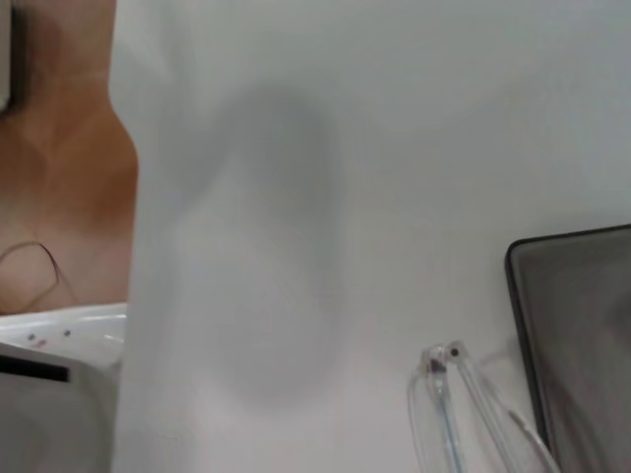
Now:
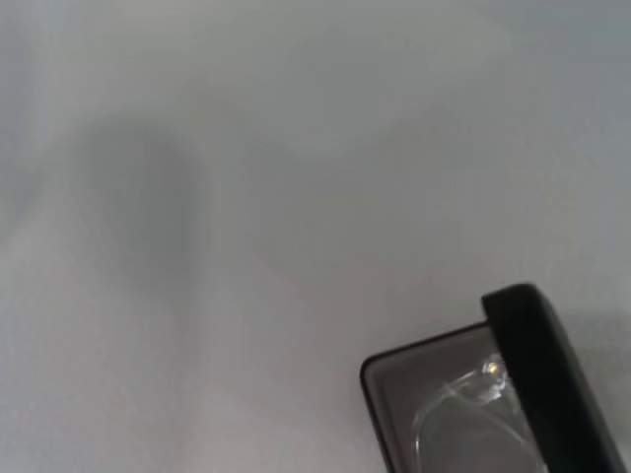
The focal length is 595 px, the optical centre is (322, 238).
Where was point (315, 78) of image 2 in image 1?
[427, 28]
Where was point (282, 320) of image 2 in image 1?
[408, 239]
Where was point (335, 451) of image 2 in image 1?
[461, 344]
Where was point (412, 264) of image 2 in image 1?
[523, 187]
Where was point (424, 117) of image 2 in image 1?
[530, 56]
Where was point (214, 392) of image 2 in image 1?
[355, 298]
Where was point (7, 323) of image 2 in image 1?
[185, 248]
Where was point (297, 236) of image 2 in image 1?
[417, 168]
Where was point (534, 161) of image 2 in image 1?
out of view
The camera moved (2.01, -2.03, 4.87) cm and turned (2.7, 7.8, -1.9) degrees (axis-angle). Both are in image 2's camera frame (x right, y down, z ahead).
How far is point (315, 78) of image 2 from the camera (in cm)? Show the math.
Same point in image 1: (427, 28)
Lens distortion: small
With the camera's turn undone = (427, 28) rotated by (-2.7, -7.8, 1.9) degrees = (350, 64)
Parallax in x = 350 - 315 = 35 px
Pixels from centre = 350 - 322 = 28 px
Depth = (focal length * move right - pixels from centre * move ahead) / parallax = (595 * 2.01 - 28 * 4.87) / 35 = (1195.95 - 136.36) / 35 = 1059.59 / 35 = 30.3 cm
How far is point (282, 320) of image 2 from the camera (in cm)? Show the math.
Same point in image 1: (408, 239)
Lens distortion: small
With the camera's turn undone = (408, 239) rotated by (-2.7, -7.8, 1.9) degrees = (326, 268)
Parallax in y = 268 - 320 = -52 px
Pixels from centre = 268 - 238 = 30 px
Depth = (focal length * move down - pixels from centre * move ahead) / parallax = (595 * (-2.03) - 30 * 4.87) / (-52) = (-1207.85 - 146.1) / (-52) = -1353.95 / (-52) = 26.0 cm
